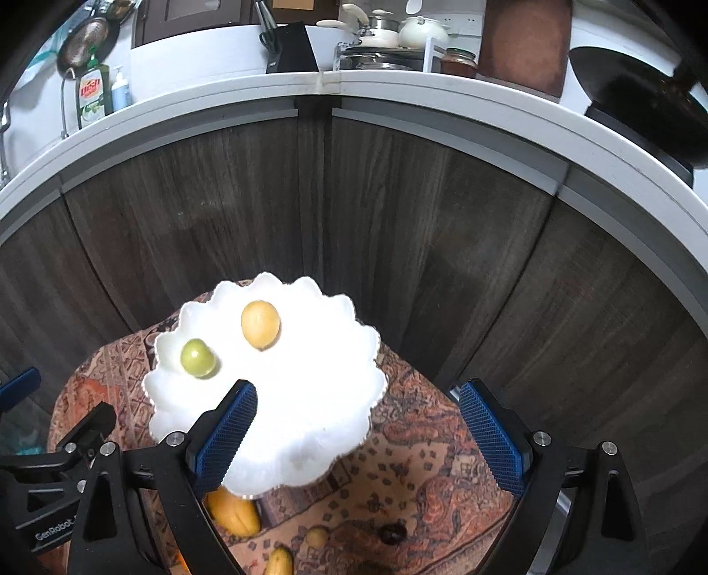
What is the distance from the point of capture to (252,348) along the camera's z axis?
356 millimetres

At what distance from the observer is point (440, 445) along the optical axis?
0.284 meters

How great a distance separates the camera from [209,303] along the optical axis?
1.121 ft

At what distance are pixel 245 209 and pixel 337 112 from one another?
0.222 m

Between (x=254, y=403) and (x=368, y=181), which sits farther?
(x=368, y=181)

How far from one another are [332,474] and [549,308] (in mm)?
285

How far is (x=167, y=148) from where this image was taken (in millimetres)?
270

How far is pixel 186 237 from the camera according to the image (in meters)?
0.379

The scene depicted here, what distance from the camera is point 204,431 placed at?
0.232 ft

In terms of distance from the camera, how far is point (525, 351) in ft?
0.867

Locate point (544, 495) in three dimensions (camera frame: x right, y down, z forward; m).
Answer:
(0.046, 0.047, 0.043)

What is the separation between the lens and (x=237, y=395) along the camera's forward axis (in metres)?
0.094

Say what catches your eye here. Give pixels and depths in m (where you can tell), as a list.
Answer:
- dark small fruit (392, 533): 0.197 m
- white scalloped bowl (336, 398): 0.311 m
- small yellow fruit (317, 537): 0.192 m
- banana (279, 562)
- white counter (398, 92): 0.232 m
- green round fruit (198, 357): 0.287 m

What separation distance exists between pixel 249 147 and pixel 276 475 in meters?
0.443

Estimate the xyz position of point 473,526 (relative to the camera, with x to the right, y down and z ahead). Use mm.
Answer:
(129, 247, 209)

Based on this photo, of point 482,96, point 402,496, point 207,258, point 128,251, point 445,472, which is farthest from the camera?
point 207,258

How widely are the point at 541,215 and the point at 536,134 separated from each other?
0.072 metres
